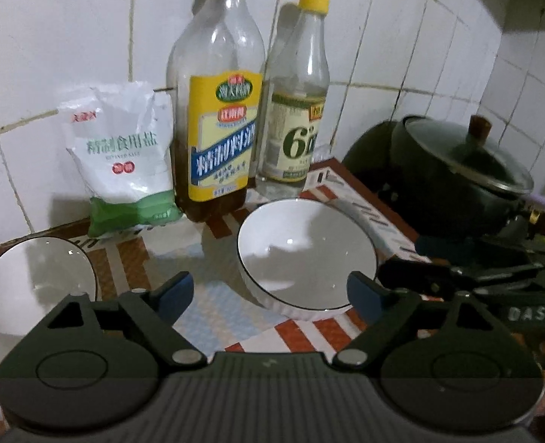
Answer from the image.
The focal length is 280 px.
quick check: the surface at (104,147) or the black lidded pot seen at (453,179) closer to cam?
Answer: the surface at (104,147)
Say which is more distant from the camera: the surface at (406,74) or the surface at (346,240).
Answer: the surface at (406,74)
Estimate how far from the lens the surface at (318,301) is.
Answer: around 25.1 centimetres
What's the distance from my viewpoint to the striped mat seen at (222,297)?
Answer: around 24.2 centimetres
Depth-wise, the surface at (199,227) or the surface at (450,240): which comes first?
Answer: the surface at (450,240)
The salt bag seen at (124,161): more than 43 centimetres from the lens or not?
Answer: no
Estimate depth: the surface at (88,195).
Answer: around 26.5 centimetres
